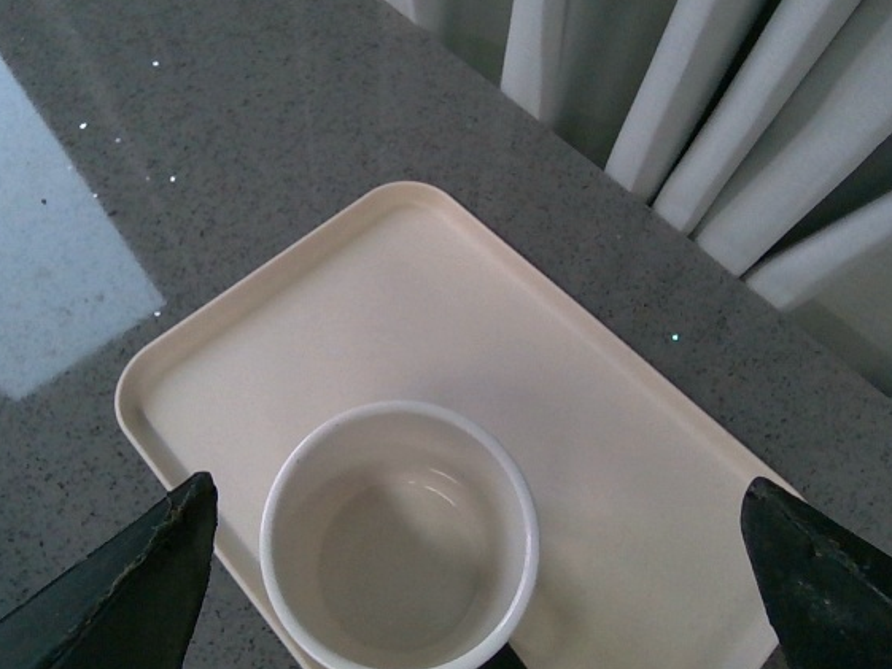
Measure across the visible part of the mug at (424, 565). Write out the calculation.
Actual size ≈ 9.0 cm
Edge pixels: (263, 574), (538, 559)
Size in pixels = √((538 - 263)² + (574 - 559)²) = 275 px
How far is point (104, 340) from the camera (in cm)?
33.8
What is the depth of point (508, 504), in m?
0.221
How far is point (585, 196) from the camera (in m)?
0.400
